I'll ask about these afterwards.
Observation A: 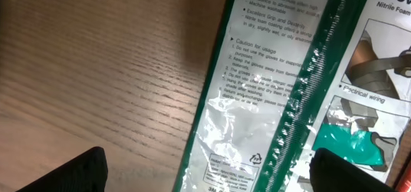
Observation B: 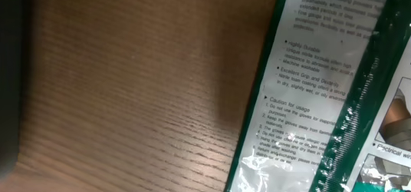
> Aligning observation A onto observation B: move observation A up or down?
down
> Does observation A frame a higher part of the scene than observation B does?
no
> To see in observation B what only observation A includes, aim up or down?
down
